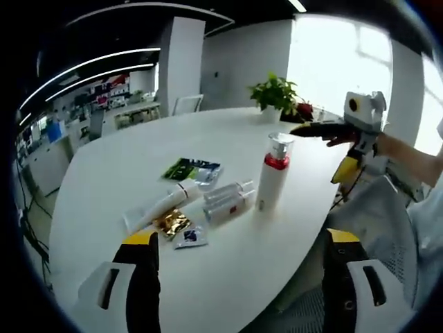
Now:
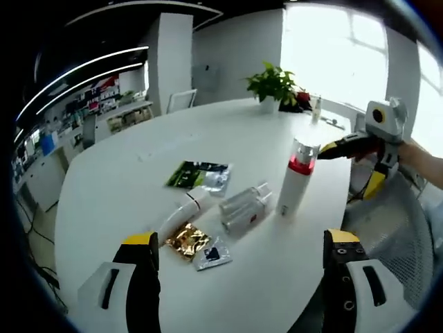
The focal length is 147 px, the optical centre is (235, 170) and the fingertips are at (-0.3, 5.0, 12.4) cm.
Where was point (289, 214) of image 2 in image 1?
[266, 209]
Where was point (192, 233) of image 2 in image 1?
[176, 216]
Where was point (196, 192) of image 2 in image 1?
[186, 183]
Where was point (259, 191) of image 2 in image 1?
[243, 187]
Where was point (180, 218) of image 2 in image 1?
[169, 203]
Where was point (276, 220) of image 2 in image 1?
[255, 213]
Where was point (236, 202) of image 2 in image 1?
[219, 194]
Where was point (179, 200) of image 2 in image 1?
[171, 189]
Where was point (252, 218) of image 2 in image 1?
[232, 208]
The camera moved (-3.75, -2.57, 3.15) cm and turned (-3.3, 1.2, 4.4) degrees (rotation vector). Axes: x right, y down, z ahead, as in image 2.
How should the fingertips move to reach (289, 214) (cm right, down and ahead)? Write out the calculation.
In image 1: (266, 209)
Lens distortion: too large to triangulate
Depth ≈ 24.7 cm
Right of the camera ≈ 9.8 cm
Down from the camera ≈ 8.1 cm
From the fingertips = (right, down, depth) − fingertips = (9.8, 8.1, 24.7) − (-0.3, 5.0, 12.4) = (10.1, 3.1, 12.3) cm
Would the fingertips close on that exact spot? no
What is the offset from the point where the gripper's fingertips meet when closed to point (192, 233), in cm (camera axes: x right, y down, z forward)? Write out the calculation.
In image 1: (176, 216)
Lens distortion: small
Corrected for the turn = (176, 216) rotated by (3.3, -1.2, -4.4) degrees = (177, 212)
Shift in y = 212 − 233 = -21 px
Pixels from centre = 212 − 170 = 42 px
Depth = (focal length × move down − pixels from centre × move ahead) ÷ shift = (147 × (-2.57) − 42 × 3.15) ÷ (-21) = (-377.79 − 132.3) ÷ (-21) = -510.09 ÷ (-21) = 24.3 cm
Right of the camera ≈ -8.0 cm
Down from the camera ≈ 11.6 cm
From the fingertips = (right, down, depth) − fingertips = (-8.0, 11.6, 24.3) − (-0.3, 5.0, 12.4) = (-7.7, 6.6, 11.9) cm
Would the fingertips close on that exact spot? no
